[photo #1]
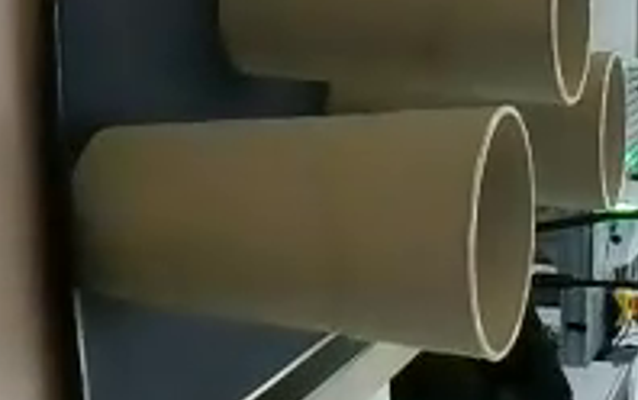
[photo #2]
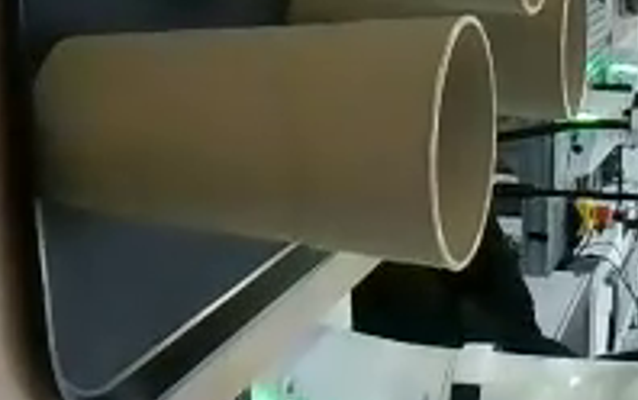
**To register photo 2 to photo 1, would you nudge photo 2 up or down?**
down

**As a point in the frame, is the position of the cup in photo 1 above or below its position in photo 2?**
below

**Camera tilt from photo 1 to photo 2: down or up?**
down

